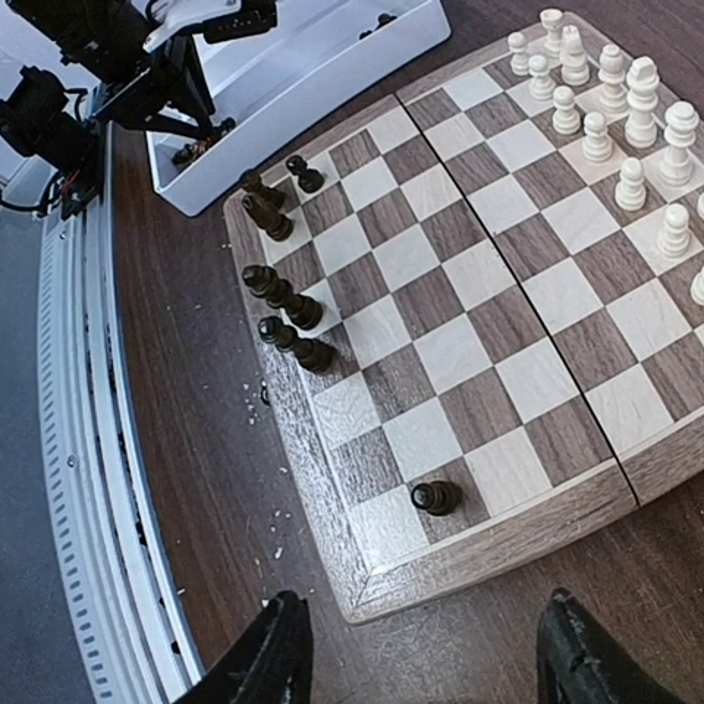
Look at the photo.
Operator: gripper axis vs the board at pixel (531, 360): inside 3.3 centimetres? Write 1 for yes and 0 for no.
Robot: 0
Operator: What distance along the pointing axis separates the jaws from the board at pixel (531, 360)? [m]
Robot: Roughly 0.136 metres.
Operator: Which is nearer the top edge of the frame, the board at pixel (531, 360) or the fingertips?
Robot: The board at pixel (531, 360).
